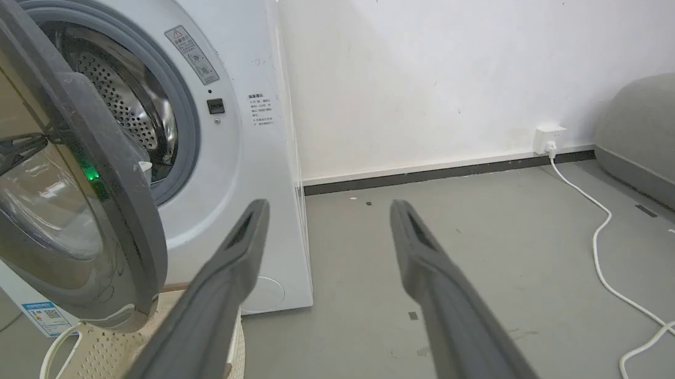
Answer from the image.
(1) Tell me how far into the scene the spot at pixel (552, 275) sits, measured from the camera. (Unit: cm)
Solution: 74.1
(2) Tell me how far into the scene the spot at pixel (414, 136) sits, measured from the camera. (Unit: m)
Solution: 1.069
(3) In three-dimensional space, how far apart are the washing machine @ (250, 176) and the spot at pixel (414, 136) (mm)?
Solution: 727
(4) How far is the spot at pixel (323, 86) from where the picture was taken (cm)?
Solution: 94.5
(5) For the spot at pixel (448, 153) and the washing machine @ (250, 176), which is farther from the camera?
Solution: spot at pixel (448, 153)
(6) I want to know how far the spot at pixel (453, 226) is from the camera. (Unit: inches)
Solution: 36.7
